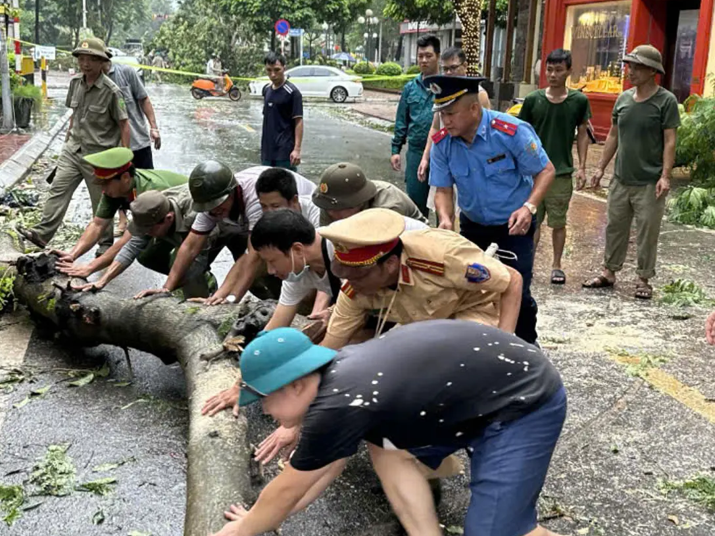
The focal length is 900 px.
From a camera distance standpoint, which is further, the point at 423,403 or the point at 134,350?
the point at 134,350

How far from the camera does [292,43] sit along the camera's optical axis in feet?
164

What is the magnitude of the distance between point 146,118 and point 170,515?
5.42m

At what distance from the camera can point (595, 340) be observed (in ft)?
17.5

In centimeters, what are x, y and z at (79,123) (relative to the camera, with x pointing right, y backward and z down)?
(-227, -735, -118)

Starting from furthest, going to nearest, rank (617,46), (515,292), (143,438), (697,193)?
(617,46)
(697,193)
(143,438)
(515,292)

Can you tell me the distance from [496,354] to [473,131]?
7.27 feet

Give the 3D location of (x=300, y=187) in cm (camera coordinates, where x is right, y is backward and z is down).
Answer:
(-30, -479, -43)

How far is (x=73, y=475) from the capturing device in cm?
366

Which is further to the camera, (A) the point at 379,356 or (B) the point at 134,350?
(B) the point at 134,350

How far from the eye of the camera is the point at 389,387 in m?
2.35

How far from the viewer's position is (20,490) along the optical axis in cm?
352

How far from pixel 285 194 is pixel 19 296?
2197mm

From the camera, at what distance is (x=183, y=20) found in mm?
49785

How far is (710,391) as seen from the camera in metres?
4.50

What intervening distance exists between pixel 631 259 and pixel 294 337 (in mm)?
5878

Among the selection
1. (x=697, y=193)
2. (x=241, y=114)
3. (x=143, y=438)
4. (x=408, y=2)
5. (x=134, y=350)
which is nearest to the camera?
(x=143, y=438)

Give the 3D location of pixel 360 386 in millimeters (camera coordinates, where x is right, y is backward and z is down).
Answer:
(7, -2325, 307)

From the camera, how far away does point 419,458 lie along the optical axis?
288cm

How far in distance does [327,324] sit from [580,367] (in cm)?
184

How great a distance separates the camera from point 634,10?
15.3m

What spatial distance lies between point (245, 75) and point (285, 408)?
42393 millimetres
